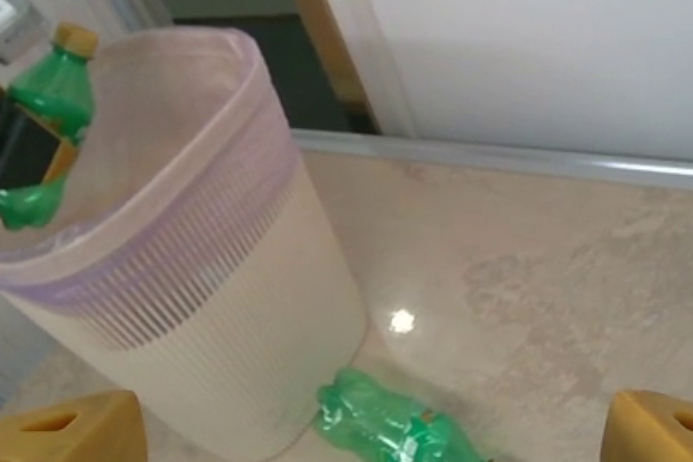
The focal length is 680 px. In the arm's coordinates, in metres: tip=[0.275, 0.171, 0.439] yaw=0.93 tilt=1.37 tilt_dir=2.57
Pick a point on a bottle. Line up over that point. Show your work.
Bottle: pixel (413, 444)
Spot straight below the gripper: below the image
Offset right in the image ≈ -0.098 m
Offset up in the image ≈ 0.214 m
Image right, in the arm's axes = (cos(yaw), sin(yaw)) = (cos(0.93), sin(0.93)) = (0.598, 0.802)
Image up, in the arm's axes = (-sin(yaw), cos(yaw)) = (-0.802, 0.598)
Move = offset right × image right + offset up × image up = -0.098 × (0.598, 0.802) + 0.214 × (-0.802, 0.598) = (-0.230, 0.049) m
Goal = tip + move = (0.275, 0.171) + (-0.230, 0.049) = (0.045, 0.220) m
Length of the move = √((-0.230)² + 0.049²) = 0.235 m
Lined up to begin with (within 0.02 m)? 0.235 ≥ 0.02, so no
